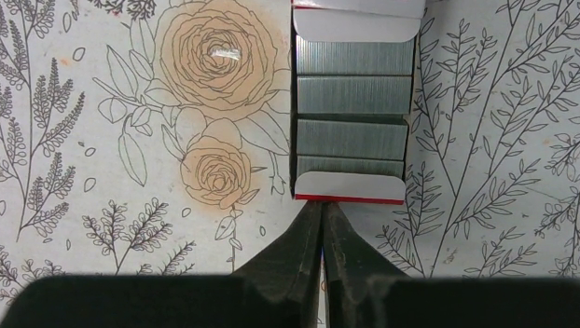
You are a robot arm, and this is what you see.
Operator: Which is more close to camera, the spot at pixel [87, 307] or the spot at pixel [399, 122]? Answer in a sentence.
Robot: It's the spot at pixel [87, 307].
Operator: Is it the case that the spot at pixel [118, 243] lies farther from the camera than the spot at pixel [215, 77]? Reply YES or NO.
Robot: YES.
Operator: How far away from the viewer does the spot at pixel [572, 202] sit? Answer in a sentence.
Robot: Its depth is about 14.3 centimetres.
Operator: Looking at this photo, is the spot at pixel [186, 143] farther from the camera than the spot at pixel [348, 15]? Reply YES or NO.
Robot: YES.
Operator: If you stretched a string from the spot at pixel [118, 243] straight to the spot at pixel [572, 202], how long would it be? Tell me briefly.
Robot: About 17.5 centimetres.
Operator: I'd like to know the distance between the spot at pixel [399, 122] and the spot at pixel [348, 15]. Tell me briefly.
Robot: Around 3.8 centimetres, point to point.
